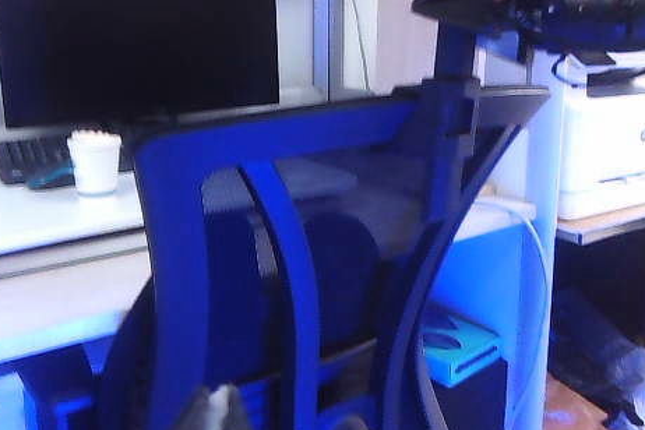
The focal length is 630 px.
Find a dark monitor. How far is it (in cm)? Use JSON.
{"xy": [131, 28], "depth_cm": 121.4}
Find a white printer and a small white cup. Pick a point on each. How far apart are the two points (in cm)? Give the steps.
White printer: at (633, 145), depth ≈ 127.2 cm
Small white cup: at (95, 161), depth ≈ 93.2 cm
Gap in the image plane ≈ 97.5 cm
Depth gap = 127.2 - 93.2 = 34.0 cm
Total distance = √(gap in the image plane² + depth gap²) = √(97.5² + 34.0²) = 103.3 cm
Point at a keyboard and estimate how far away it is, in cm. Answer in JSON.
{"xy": [32, 155], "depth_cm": 111.0}
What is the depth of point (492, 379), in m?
1.16
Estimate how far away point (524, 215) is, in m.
1.07
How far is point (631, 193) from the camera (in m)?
1.27
